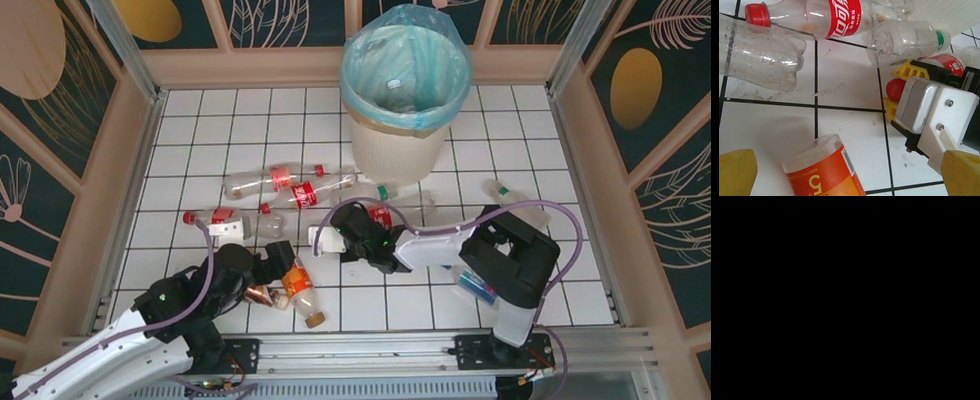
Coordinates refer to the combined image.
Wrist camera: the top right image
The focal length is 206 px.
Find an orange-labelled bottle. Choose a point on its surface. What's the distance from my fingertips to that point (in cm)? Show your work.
Where the fingertips would meet: at (848, 159), depth ≈ 9.4 cm
Orange-labelled bottle: at (829, 178), depth ≈ 16.3 cm
Ahead = object depth − fingertip depth = 16.3 − 9.4 = 6.9 cm
Right of the fingertips ≈ -1.5 cm
Down from the fingertips ≈ 4.0 cm
Total distance = √(ahead² + right² + down²) = √(6.9² + (-1.5)² + 4.0²) = 8.1 cm
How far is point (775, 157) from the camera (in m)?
0.208
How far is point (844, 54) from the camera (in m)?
0.293
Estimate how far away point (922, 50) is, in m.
0.302
